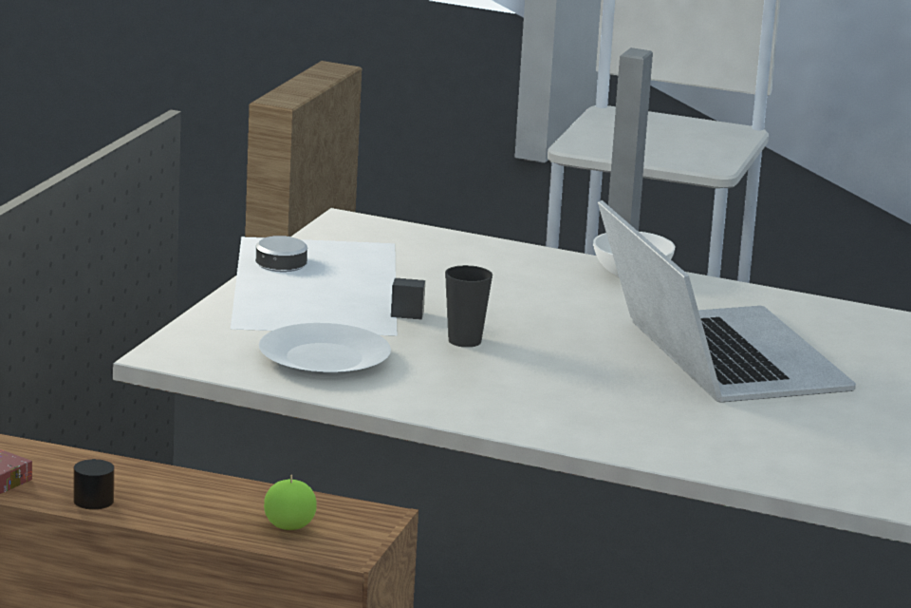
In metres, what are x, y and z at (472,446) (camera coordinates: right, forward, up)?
(0.024, 4.160, -0.203)

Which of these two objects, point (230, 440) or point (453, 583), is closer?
point (453, 583)

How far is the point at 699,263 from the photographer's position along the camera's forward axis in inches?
286.56

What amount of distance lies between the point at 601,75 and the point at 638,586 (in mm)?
1708

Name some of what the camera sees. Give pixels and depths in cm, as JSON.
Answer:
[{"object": "block", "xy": [408, 298], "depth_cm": 456.1}, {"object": "plate", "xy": [325, 348], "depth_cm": 442.8}]

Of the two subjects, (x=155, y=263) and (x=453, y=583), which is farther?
(x=453, y=583)

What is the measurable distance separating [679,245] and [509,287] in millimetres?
2712

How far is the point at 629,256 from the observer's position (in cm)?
446.7

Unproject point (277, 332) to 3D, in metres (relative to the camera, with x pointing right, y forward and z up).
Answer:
(-0.272, 4.439, -0.043)

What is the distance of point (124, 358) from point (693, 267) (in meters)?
3.098

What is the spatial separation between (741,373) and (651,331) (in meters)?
0.190

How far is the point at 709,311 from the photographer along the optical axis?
4646 millimetres

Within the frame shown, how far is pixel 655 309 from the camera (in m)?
4.448

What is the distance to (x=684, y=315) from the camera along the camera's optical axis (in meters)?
4.302

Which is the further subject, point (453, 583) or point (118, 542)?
point (453, 583)

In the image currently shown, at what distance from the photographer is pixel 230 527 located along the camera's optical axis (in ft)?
11.907

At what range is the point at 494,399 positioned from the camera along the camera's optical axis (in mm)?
4285

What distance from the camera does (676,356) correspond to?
174.93 inches
